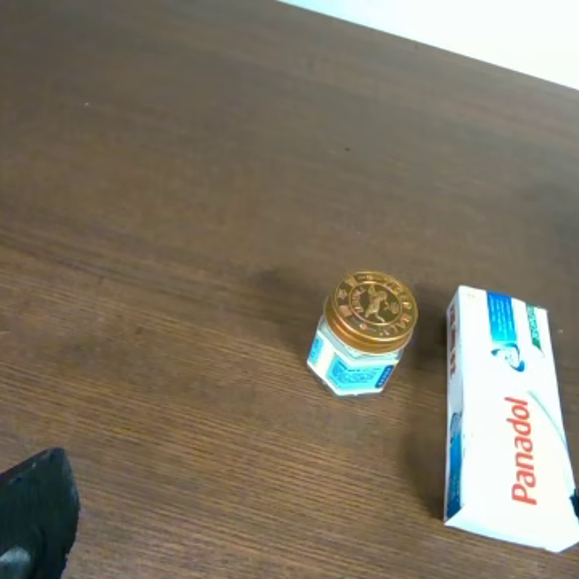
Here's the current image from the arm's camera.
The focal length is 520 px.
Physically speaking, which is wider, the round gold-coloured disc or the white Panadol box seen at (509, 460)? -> white Panadol box
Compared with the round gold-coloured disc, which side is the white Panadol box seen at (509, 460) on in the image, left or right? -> right
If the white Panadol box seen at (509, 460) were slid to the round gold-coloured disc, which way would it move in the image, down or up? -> up
